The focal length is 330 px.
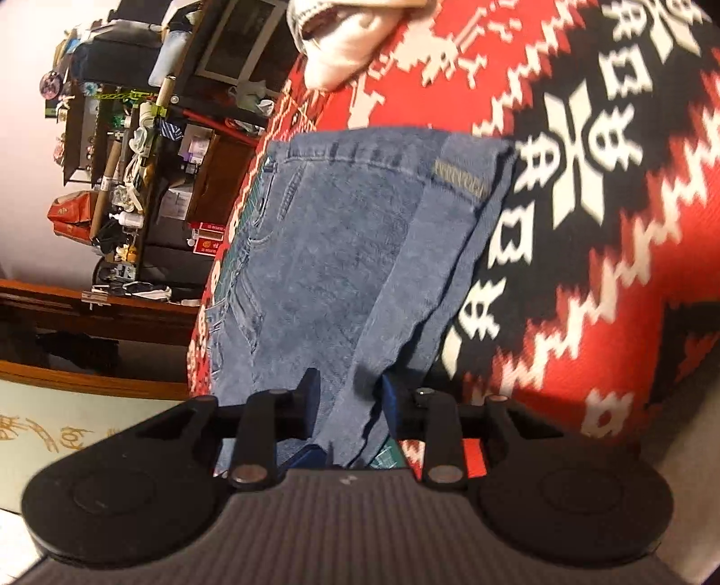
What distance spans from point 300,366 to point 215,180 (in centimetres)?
144.2

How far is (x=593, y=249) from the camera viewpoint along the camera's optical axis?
0.317 ft

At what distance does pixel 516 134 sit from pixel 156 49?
1.35 m

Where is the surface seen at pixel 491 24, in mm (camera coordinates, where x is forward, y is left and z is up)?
(134, -85, 159)

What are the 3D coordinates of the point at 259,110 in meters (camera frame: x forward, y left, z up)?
(1.220, 0.370, 0.778)

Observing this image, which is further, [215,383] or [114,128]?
[114,128]

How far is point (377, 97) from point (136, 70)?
4.110ft

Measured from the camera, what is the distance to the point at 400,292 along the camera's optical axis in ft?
0.56

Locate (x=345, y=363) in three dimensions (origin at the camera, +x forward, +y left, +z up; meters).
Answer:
(0.204, 0.001, -0.043)

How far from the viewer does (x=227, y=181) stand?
1447 mm

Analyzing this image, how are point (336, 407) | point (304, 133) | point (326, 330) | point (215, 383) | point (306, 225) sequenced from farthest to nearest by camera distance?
point (215, 383) > point (304, 133) > point (306, 225) > point (326, 330) > point (336, 407)

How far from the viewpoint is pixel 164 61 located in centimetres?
83.3

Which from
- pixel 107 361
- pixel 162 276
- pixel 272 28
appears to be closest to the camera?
pixel 272 28

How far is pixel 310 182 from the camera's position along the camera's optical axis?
0.27 meters

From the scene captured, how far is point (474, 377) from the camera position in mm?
137

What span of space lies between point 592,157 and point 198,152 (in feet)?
5.11

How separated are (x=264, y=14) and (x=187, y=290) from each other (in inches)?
63.49

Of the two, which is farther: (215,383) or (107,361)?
(107,361)

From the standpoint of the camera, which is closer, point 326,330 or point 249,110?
point 326,330

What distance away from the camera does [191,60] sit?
869mm

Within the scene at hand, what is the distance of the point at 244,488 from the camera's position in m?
0.05

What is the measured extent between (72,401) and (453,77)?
72.21 inches

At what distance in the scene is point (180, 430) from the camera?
0.07 metres
